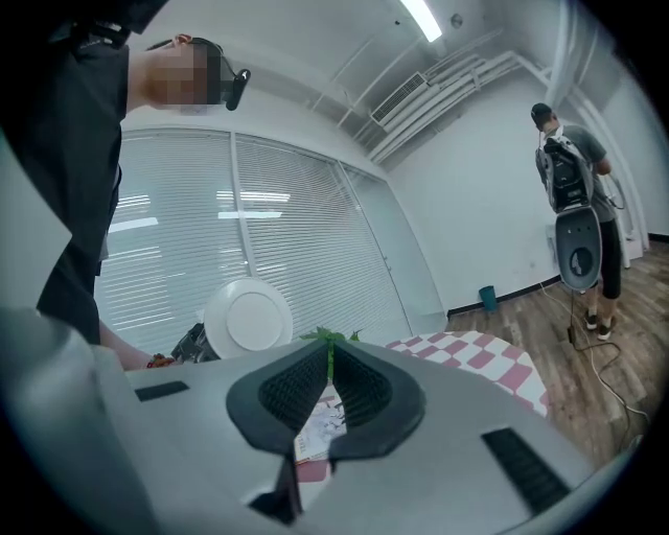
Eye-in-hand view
Does point (460, 289) lie farther from the camera than point (199, 265)? Answer yes or no.
yes
Does point (384, 300) lie farther from the camera than point (436, 301)? Answer yes or no.
no
Does point (466, 225) lie farther from the camera than point (335, 292)? Answer yes or no.
yes
the depth at point (211, 273) (metres)? Digits only.
0.58
